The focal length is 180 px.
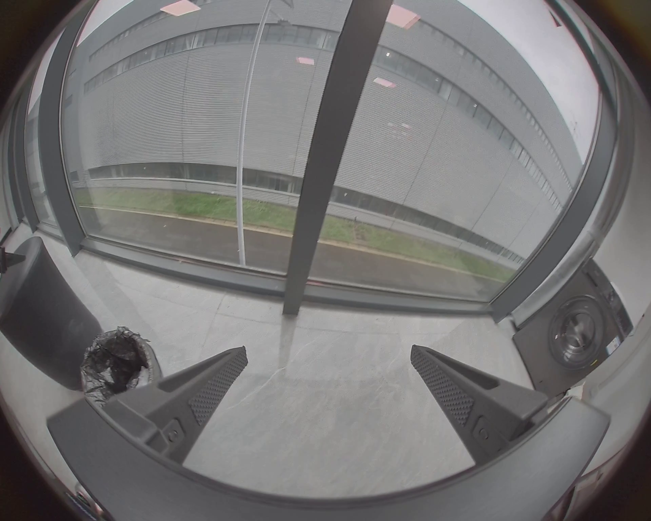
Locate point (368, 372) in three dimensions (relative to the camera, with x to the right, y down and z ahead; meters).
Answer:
(0.164, 0.418, 0.581)

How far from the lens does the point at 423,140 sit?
1.365 ft

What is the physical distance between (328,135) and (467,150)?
488 mm

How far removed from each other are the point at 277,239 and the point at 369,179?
1.308ft

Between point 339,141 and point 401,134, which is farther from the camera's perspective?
point 401,134

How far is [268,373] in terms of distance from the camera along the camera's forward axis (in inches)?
20.02

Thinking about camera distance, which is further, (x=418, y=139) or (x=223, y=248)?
(x=223, y=248)

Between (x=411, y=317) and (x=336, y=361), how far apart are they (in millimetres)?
470

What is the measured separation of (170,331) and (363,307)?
0.814m

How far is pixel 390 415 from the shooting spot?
47.2cm

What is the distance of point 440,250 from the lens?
2.287ft

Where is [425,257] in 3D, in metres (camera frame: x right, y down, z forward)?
(0.450, -0.015, 0.724)

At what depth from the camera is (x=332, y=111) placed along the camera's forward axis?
265 millimetres

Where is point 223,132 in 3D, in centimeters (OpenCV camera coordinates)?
(-30.0, -38.2, 41.1)

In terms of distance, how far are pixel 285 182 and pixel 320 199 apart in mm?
211

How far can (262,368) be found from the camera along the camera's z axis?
516 mm

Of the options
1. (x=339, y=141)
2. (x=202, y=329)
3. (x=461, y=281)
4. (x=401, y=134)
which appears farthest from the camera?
(x=461, y=281)

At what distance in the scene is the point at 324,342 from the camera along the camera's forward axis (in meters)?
0.641

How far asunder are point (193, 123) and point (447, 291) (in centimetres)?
136.5

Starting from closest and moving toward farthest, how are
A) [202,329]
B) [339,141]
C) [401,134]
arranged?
[339,141]
[401,134]
[202,329]

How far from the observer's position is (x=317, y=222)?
0.423 metres

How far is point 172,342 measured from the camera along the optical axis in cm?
47.1

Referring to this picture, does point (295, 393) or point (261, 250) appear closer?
point (295, 393)
